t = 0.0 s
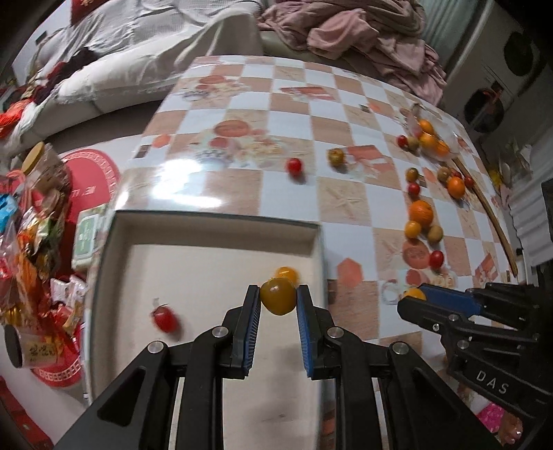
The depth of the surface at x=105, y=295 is 0.155 metres.
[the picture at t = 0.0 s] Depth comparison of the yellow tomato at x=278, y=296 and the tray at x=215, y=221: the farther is the tray.
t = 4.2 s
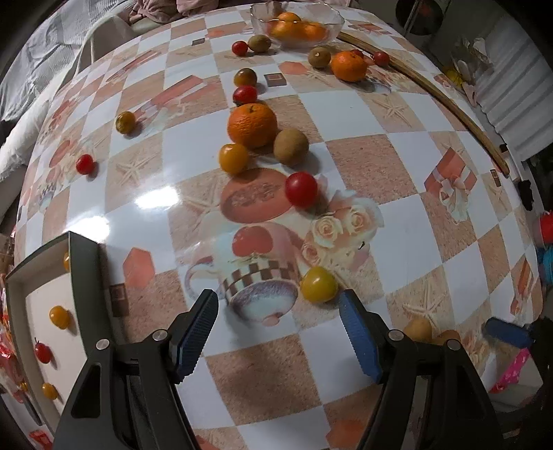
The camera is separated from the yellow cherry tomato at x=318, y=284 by 0.118 metres.
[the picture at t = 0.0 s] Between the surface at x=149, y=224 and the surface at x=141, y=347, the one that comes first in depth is the surface at x=141, y=347.
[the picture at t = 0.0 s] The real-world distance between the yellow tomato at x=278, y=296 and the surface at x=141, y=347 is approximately 0.158 metres.
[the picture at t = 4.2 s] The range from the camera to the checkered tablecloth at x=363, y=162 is 0.157 metres.
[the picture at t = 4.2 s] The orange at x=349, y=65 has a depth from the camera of 0.157 metres.
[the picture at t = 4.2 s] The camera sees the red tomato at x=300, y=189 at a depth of 0.130 metres.
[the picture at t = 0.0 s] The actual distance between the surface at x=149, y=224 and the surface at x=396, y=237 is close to 0.285 metres.
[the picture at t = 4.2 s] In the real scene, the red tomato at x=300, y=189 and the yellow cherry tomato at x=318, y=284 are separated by 0.058 metres, point to point.
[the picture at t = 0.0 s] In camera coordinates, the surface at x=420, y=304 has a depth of 0.117 metres.
